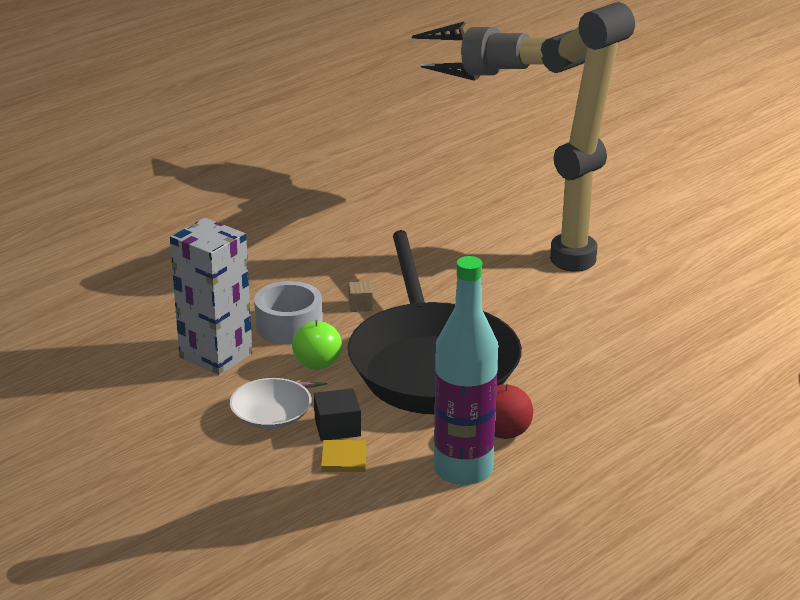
(1) Judging from the image, how far is the bottle near column 465, row 385 from the block near column 337, row 414?
Solution: roughly 0.22 m
(2) If I'm looking through this camera, how far away is the point at column 684, row 302?
Solution: roughly 2.39 m
(3) I'd like the distance from the camera to the box near column 211, row 295.
Solution: roughly 2.16 m
(4) Estimate the camera's range to the bottle near column 465, row 385.
Solution: roughly 1.93 m
